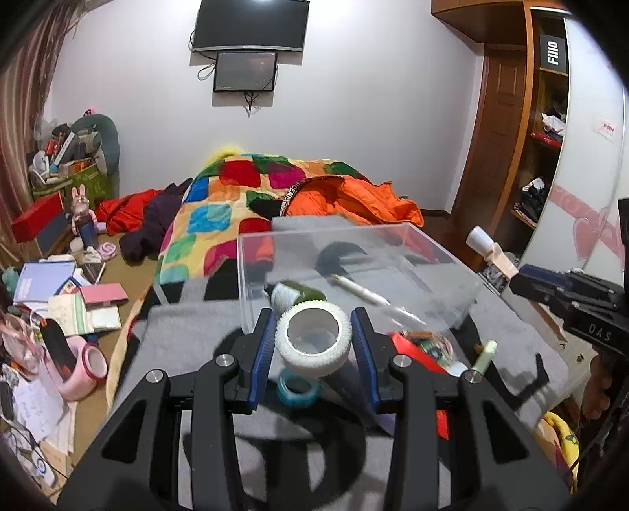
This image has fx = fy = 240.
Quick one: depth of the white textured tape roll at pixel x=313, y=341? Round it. 0.13 m.
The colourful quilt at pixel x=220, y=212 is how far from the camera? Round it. 0.67 m.
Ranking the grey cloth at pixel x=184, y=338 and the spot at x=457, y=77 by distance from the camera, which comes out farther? The spot at x=457, y=77.
